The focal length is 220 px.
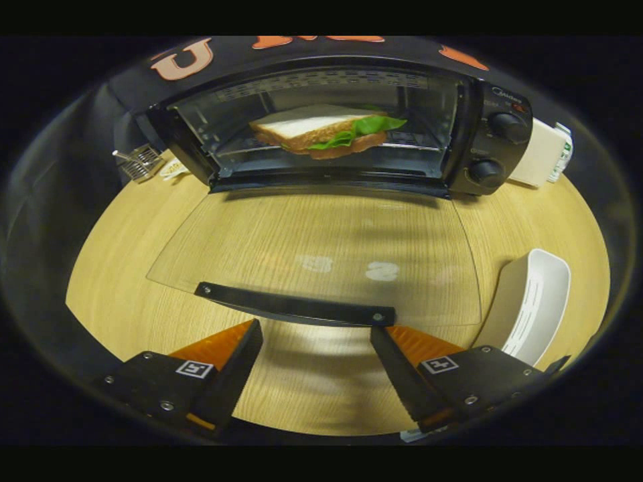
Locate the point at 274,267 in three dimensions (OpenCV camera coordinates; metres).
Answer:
(-0.044, 0.029, 0.204)

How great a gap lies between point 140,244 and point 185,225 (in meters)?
0.117

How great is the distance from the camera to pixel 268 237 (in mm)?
227

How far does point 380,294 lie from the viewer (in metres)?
0.171

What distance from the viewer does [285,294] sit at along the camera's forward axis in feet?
0.606

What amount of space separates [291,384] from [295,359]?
2.6 cm

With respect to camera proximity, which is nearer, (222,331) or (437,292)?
(222,331)

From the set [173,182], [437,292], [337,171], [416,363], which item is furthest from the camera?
[173,182]

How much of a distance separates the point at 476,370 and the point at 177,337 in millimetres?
258

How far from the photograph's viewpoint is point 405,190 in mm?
204

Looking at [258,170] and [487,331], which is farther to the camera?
[258,170]

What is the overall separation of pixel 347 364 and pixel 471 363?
10.3 centimetres

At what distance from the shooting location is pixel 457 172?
0.175m

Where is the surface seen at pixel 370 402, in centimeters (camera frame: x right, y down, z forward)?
(3.9, 14.2, 12.1)

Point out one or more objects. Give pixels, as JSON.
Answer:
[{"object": "black toaster oven", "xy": [485, 128]}, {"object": "white box", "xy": [542, 154]}, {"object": "white rectangular dish", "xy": [532, 305]}]

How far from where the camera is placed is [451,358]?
72mm

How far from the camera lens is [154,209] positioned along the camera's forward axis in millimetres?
333

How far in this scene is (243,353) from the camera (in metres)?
0.099
